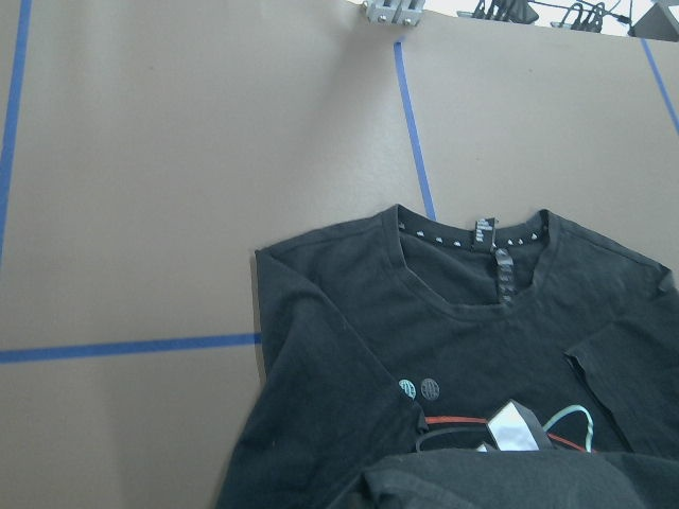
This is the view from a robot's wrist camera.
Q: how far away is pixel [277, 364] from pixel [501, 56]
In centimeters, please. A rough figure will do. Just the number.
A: 48
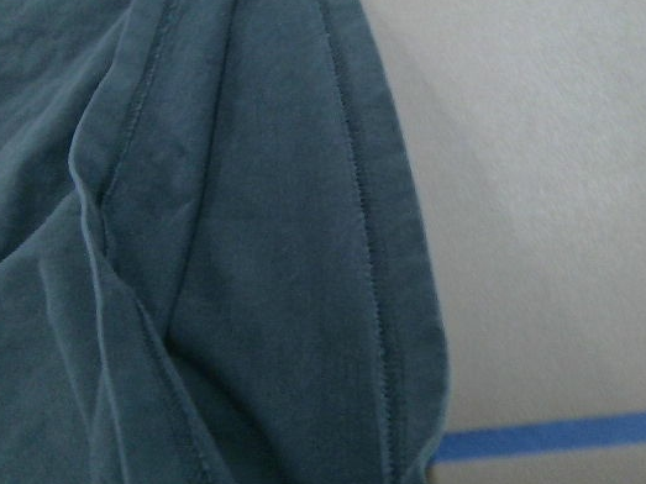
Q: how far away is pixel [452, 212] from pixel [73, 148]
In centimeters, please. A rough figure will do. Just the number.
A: 16
